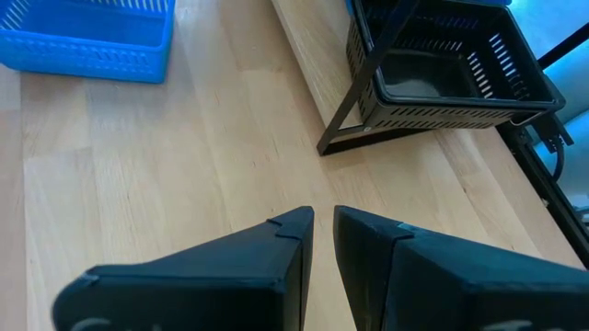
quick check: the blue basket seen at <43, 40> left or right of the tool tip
left

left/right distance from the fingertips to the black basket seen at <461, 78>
right 15.9 cm

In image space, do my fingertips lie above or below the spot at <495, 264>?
above

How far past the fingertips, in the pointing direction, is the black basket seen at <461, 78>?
22.4 cm

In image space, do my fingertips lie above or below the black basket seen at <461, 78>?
below

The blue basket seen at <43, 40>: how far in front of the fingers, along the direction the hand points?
16.0 cm

